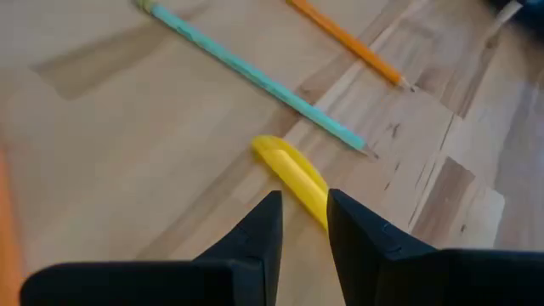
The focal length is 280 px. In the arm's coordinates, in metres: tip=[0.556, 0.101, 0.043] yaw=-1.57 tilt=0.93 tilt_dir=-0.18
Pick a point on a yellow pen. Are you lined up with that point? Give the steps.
Yellow pen: pixel (293, 173)
Going straight down, the gripper lands at: (283, 224)
Gap right in the picture ~ 0.003 m
Gap up in the picture ~ 0.023 m
Picture right, in the arm's axes = (cos(yaw), sin(yaw)) = (cos(-1.57), sin(-1.57)) = (0.001, -1.000)
Picture up, in the arm's axes = (-sin(yaw), cos(yaw)) = (1.000, 0.001)
Move = gap right * picture right + gap up * picture up = 0.003 * (0.001, -1.000) + 0.023 * (1.000, 0.001) = (0.023, -0.003) m
Goal = tip + move = (0.556, 0.101) + (0.023, -0.003) = (0.579, 0.098) m
Distance to move = sqrt(0.023**2 + (-0.003)**2) = 0.023 m
Lined up (within 0.02 m)? 0.023 >= 0.02, so no
